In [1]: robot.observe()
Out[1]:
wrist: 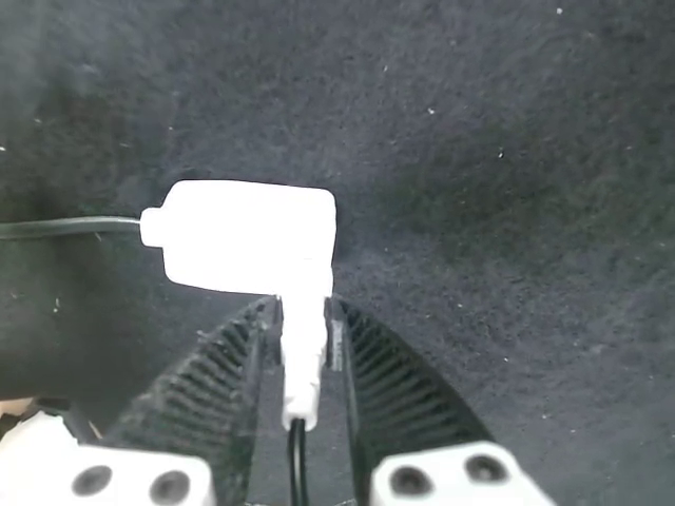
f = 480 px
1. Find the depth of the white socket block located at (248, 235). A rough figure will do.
137 mm
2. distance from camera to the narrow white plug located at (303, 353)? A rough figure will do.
121 mm
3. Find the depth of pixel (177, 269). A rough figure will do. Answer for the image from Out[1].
147 mm
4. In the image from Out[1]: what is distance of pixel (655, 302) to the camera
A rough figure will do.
168 mm
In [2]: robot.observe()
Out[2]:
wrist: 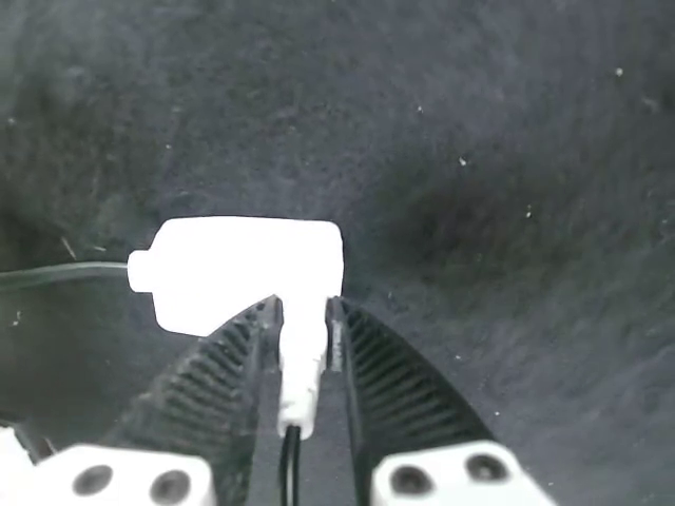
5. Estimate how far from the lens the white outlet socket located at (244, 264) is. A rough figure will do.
133 mm
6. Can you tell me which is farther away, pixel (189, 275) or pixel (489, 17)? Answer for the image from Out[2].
pixel (189, 275)
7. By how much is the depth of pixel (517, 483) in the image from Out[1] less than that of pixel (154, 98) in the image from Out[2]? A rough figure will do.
37 mm
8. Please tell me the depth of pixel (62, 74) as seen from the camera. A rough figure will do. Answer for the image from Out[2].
108 mm
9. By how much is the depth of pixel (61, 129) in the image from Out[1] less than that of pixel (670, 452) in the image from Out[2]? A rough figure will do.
52 mm
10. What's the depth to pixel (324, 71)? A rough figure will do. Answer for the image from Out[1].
126 mm
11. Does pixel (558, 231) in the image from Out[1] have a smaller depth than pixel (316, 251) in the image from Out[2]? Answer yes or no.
no
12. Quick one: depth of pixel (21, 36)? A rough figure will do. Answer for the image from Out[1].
121 mm
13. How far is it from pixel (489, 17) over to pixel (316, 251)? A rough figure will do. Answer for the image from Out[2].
69 mm
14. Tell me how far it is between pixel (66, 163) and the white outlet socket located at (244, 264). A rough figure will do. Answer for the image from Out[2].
51 mm
